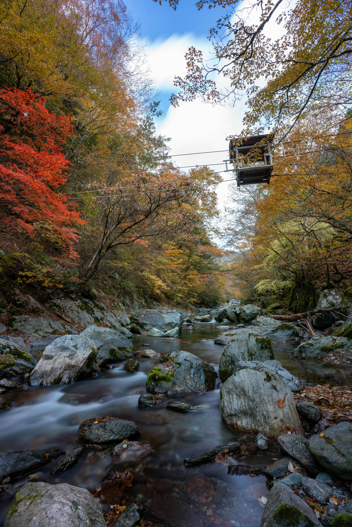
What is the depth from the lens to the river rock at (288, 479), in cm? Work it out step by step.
Edge pixels: (273, 482), (301, 485)
Actual size across the line of sight ≈ 29.3 cm
Size in the image = √((301 - 273)² + (485 - 482)²) = 28 px
Focal length ≈ 220 px
Distance from the camera = focal length × actual size / size in the image = 220 × 29.3 / 28 = 230.2 cm
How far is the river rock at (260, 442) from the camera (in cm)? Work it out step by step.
Edge pixels: (260, 433), (260, 449)
Actual size across the line of sight ≈ 22.6 cm
Size in the image = 449 - 433 = 16 px
Distance from the camera = focal length × actual size / size in the image = 220 × 22.6 / 16 = 310.8 cm
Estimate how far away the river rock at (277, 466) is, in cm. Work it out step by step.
Edge pixels: (264, 470), (291, 460)
Actual size across the line of sight ≈ 33.7 cm
Size in the image = √((291 - 264)² + (470 - 460)²) = 29 px
Distance from the camera = focal length × actual size / size in the image = 220 × 33.7 / 29 = 255.7 cm
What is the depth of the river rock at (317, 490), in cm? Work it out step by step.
Edge pixels: (302, 478), (330, 497)
Actual size across the line of sight ≈ 32.7 cm
Size in the image = √((330 - 302)² + (497 - 478)²) = 34 px
Distance from the camera = focal length × actual size / size in the image = 220 × 32.7 / 34 = 211.6 cm
